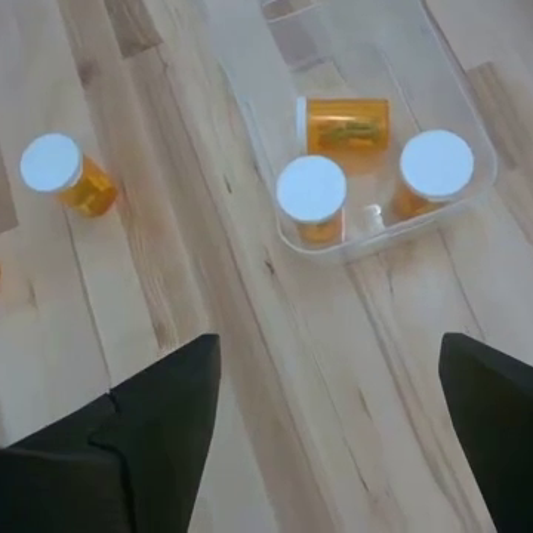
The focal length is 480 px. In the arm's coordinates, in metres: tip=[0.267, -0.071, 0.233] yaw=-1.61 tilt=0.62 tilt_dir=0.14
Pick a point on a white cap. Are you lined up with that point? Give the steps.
White cap: pixel (311, 179)
Spot straight below the gripper: (344, 377)
Gap right in the picture: about -0.017 m
Gap up in the picture: about 0.122 m
Picture right, in the arm's axes = (cos(yaw), sin(yaw)) = (cos(-1.61), sin(-1.61)) = (-0.039, -0.999)
Picture up, in the arm's axes = (-sin(yaw), cos(yaw)) = (0.999, -0.039)
Move = gap right * picture right + gap up * picture up = -0.017 * (-0.039, -0.999) + 0.122 * (0.999, -0.039) = (0.123, 0.012) m
Goal = tip + move = (0.267, -0.071) + (0.123, 0.012) = (0.390, -0.059) m
Distance to move = sqrt(0.123^2 + 0.012^2) = 0.124 m
Lined up (within 0.02 m)? 0.124 >= 0.02, so no
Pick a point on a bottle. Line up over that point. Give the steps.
Bottle: pixel (62, 172)
Spot straight below the gripper: (344, 377)
Gap right in the picture: about -0.194 m
Gap up in the picture: about 0.140 m
Picture right, in the arm's axes = (cos(yaw), sin(yaw)) = (cos(-1.61), sin(-1.61)) = (-0.039, -0.999)
Picture up, in the arm's axes = (-sin(yaw), cos(yaw)) = (0.999, -0.039)
Move = gap right * picture right + gap up * picture up = -0.194 * (-0.039, -0.999) + 0.140 * (0.999, -0.039) = (0.147, 0.188) m
Goal = tip + move = (0.267, -0.071) + (0.147, 0.188) = (0.414, 0.117) m
Distance to move = sqrt(0.147^2 + 0.188^2) = 0.239 m
Lined up already (within 0.02 m)? 0.239 >= 0.02, so no
